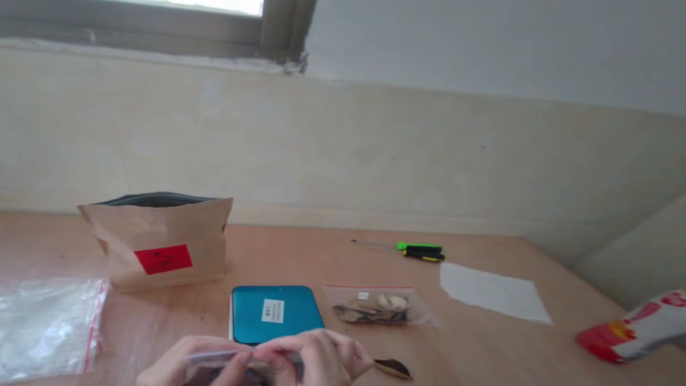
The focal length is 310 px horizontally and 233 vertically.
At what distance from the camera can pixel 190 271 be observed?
0.410 m

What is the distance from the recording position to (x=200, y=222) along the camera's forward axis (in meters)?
0.359

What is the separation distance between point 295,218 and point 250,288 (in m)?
0.277

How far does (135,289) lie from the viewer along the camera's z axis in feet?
1.310

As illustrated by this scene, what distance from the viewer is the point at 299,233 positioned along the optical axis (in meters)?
0.678

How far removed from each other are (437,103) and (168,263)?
0.556m

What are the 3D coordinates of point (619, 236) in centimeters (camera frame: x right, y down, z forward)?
(64.7, 15.7, 92.3)

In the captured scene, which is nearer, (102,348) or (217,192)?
(102,348)

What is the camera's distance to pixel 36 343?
0.247 metres

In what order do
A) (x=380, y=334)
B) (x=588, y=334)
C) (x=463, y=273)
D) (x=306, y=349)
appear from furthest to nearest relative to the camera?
(x=463, y=273) > (x=588, y=334) > (x=380, y=334) > (x=306, y=349)

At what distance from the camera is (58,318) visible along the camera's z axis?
11.25 inches

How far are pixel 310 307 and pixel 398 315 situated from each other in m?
0.133

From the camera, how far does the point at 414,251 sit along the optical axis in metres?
0.689

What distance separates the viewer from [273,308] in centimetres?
39.8

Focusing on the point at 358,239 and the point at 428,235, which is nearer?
the point at 358,239

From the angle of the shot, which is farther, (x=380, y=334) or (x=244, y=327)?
(x=380, y=334)

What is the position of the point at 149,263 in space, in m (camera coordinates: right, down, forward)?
(-0.251, 0.117, 0.345)

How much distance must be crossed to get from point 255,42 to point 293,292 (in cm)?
49.9

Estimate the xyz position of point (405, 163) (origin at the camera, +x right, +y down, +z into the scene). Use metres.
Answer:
(0.112, -0.070, 0.676)

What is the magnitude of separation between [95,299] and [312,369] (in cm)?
35.3

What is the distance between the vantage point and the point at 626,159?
2.566 ft

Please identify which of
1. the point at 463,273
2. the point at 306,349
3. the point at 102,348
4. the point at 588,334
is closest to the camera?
the point at 306,349

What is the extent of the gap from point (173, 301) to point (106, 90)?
0.465 m
